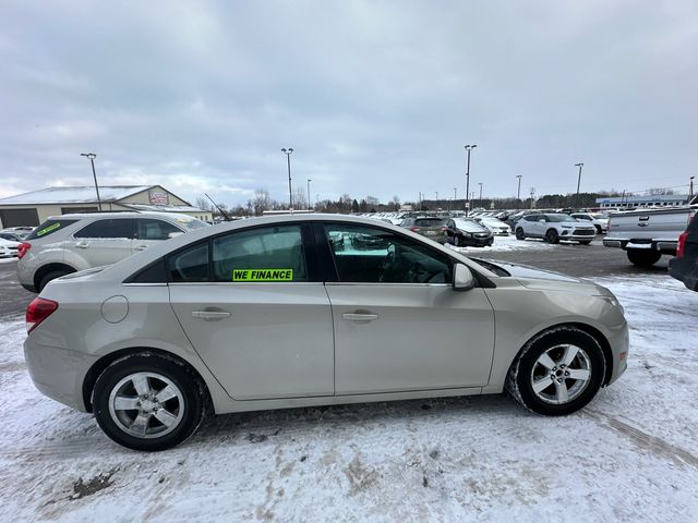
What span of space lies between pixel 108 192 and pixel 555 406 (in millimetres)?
62296

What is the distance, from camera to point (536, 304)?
2592 mm

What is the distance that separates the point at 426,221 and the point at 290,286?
570 inches

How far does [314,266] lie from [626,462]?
2.49 m

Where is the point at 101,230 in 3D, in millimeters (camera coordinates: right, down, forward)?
(-4432, -558, 6105)

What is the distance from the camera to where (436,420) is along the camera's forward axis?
2727 mm

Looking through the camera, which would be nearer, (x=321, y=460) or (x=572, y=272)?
(x=321, y=460)

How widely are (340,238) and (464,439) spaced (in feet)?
5.74

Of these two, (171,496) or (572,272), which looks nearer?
(171,496)

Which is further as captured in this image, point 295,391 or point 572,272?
point 572,272

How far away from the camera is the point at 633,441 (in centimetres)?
246

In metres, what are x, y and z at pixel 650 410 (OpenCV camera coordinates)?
(2.50, 1.23, 2.82)

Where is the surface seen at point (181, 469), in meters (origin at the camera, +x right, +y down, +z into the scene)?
(-1.12, 1.39, 2.28)

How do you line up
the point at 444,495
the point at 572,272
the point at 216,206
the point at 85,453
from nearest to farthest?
the point at 444,495 → the point at 85,453 → the point at 216,206 → the point at 572,272

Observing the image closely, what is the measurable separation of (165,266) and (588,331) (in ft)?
10.8

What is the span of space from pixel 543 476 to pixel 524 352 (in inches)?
32.7

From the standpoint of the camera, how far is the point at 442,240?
1559 centimetres

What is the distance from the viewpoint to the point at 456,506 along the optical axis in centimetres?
198

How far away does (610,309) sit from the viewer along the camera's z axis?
274 cm

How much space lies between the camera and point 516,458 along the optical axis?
2.32 m

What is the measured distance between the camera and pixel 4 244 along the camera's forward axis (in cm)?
1644

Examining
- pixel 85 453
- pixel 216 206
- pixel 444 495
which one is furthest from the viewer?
pixel 216 206

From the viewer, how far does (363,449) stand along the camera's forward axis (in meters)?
2.42
